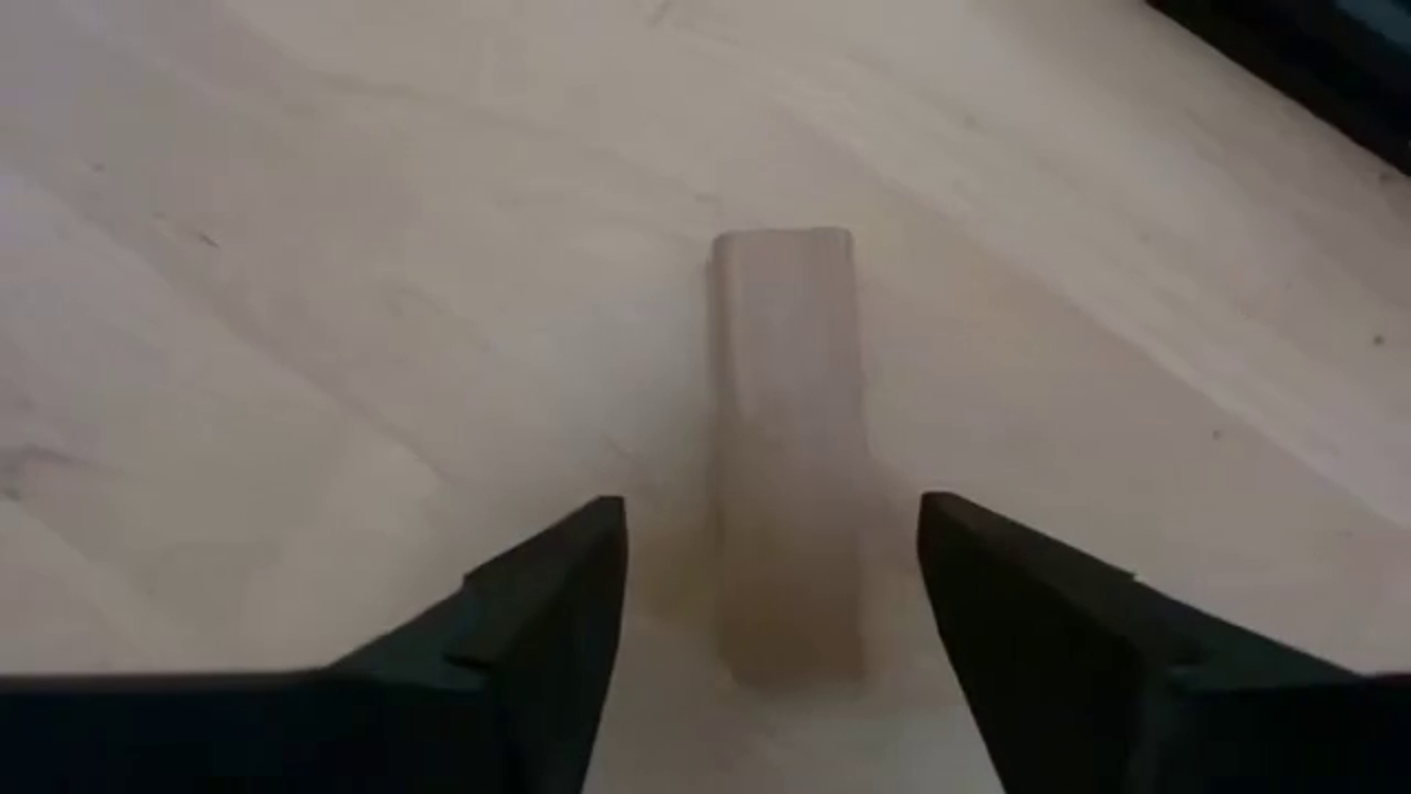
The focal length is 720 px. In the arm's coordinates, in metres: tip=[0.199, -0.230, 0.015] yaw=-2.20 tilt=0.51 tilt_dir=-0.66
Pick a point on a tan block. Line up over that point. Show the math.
Tan block: at (785, 442)
Going straight down, the gripper lands at: (764, 519)
Offset right in the image ≈ 0.004 m
Offset up in the image ≈ 0.014 m
Image right, in the arm's axes = (cos(yaw), sin(yaw)) = (cos(-2.20), sin(-2.20)) = (-0.589, -0.808)
Image up, in the arm's axes = (-sin(yaw), cos(yaw)) = (0.808, -0.589)
Move = offset right × image right + offset up × image up = 0.004 × (-0.589, -0.808) + 0.014 × (0.808, -0.589) = (0.009, -0.011) m
New position = tip + move = (0.199, -0.230) + (0.009, -0.011) = (0.208, -0.241) m
Length of the move = √(0.009² + (-0.011)²) = 0.014 m
Already lined up (within 0.02 m)? 0.014 < 0.02, so yes
